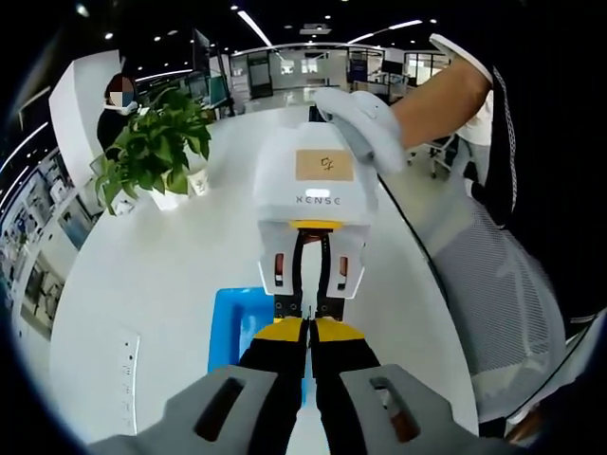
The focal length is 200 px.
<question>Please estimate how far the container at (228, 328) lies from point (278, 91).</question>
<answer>228.5 inches</answer>
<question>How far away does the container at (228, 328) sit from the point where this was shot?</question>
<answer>10.3 inches</answer>
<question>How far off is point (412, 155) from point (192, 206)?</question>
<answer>103.9 inches</answer>
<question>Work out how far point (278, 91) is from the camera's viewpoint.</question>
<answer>177.3 inches</answer>
